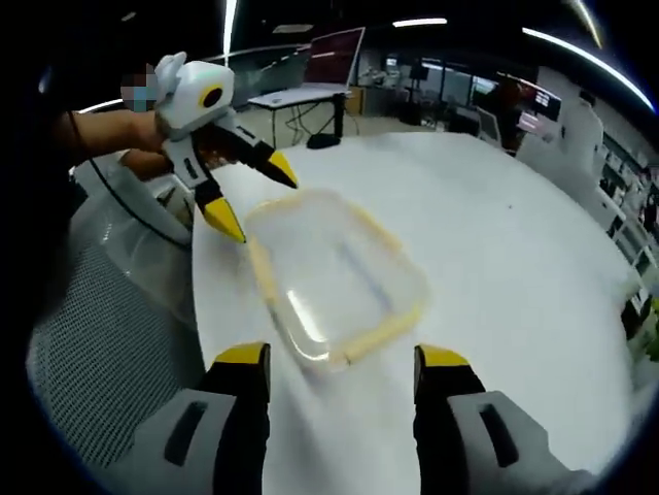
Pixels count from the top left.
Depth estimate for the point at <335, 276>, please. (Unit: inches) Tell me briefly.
Depth: 9.6 inches.

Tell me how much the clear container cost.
Can't tell from the photo.

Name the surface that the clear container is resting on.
A white tabletop.

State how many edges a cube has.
Twelve edges.

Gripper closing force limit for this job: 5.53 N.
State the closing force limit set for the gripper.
The gripper's closing force limit is 5.53 N.

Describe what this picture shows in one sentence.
A wide-angle view past two gripper jaws shows a clear container with a yellowish rim, while a hand at the left holds another gripper with yellow tips.

